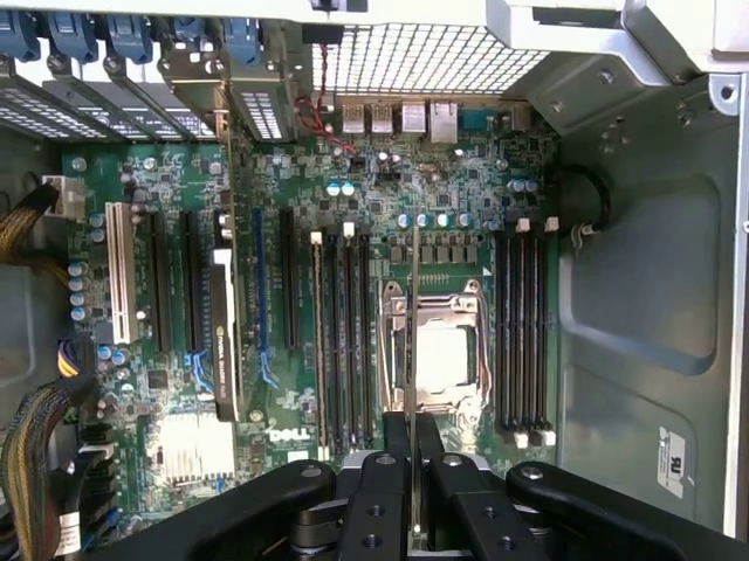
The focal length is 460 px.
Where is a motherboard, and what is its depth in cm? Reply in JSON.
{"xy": [242, 271], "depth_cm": 24.3}
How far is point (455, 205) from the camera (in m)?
0.31
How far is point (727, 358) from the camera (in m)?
0.18
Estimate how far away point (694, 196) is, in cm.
19.9
